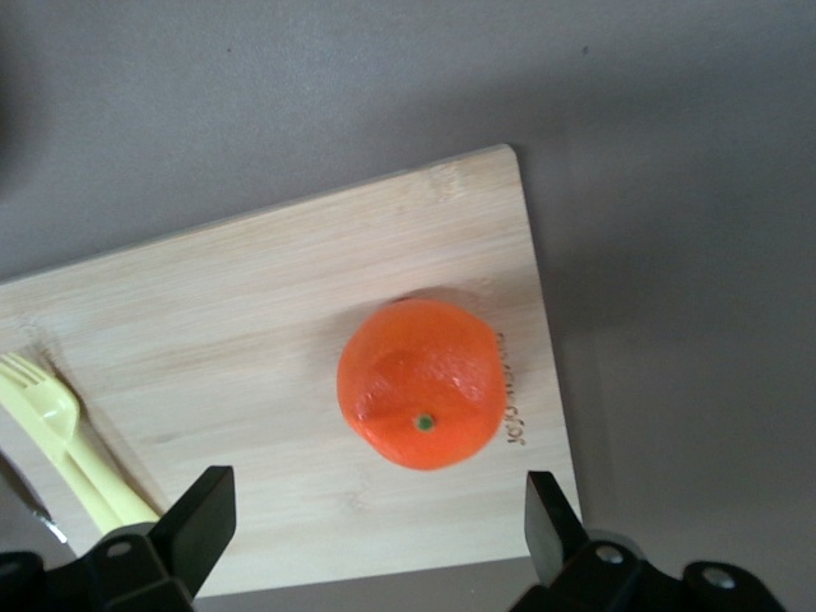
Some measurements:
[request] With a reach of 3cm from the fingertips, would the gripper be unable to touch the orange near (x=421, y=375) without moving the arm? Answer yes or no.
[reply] Yes
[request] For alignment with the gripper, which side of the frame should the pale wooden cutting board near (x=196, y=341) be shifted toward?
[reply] right
